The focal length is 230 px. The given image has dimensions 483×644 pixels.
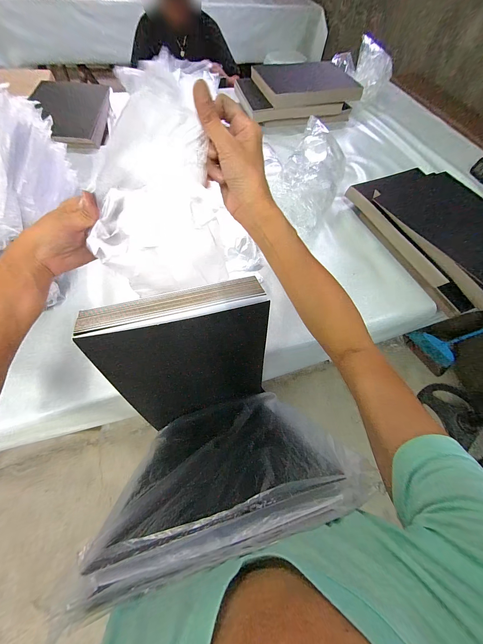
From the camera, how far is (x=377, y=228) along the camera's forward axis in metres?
0.660

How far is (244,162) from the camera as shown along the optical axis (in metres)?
0.231

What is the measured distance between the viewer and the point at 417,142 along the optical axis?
42.02 inches

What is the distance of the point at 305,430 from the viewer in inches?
13.57

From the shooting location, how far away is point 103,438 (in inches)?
44.03

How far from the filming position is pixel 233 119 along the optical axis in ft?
0.793

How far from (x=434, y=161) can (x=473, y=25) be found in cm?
91.6

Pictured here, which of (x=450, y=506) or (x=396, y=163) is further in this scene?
(x=396, y=163)

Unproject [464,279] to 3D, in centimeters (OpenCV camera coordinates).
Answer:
(47.7, -9.1, 49.1)

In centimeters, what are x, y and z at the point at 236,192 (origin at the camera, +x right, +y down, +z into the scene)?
(-0.6, -14.0, 24.9)

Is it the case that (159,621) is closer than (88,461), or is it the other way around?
(159,621)

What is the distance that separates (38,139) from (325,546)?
813mm

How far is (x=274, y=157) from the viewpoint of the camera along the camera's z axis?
77.0cm

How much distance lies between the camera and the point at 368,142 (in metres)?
0.949

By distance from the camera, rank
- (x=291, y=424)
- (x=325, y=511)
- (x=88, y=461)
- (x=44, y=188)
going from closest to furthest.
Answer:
(x=325, y=511) → (x=291, y=424) → (x=44, y=188) → (x=88, y=461)

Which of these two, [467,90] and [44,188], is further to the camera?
[467,90]

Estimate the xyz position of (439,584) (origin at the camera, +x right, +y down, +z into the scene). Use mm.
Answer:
(120, 159, 139)

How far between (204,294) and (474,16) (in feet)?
7.108

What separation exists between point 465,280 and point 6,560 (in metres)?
1.866

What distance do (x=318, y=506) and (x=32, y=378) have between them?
0.506 meters

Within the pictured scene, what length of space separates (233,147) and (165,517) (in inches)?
15.07

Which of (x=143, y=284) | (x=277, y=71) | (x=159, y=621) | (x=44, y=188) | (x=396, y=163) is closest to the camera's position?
(x=159, y=621)

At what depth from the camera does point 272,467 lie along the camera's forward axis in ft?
0.927
